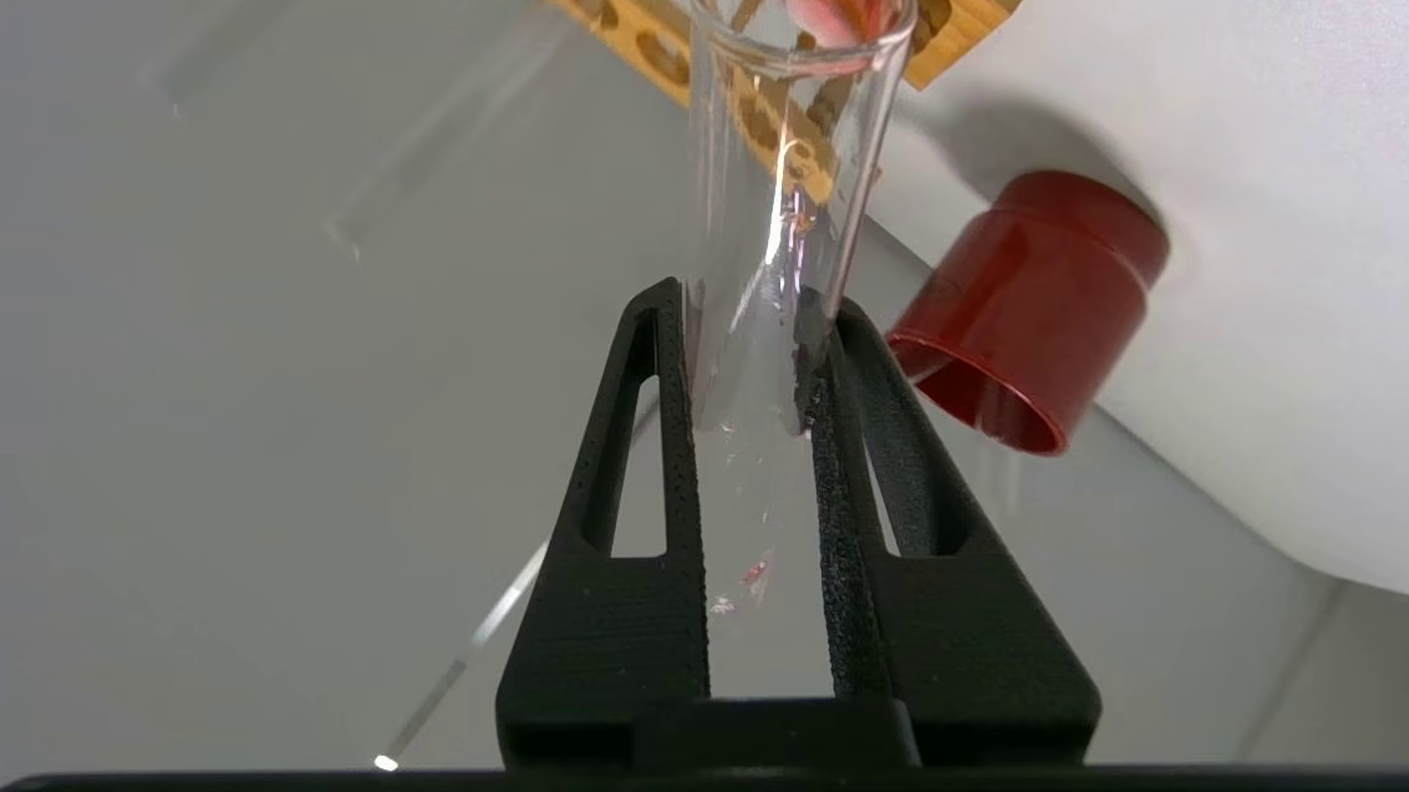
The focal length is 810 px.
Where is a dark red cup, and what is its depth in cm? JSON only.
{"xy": [1015, 329], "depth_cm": 28.9}
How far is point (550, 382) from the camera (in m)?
0.444
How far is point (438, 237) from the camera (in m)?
0.437
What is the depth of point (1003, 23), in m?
0.266
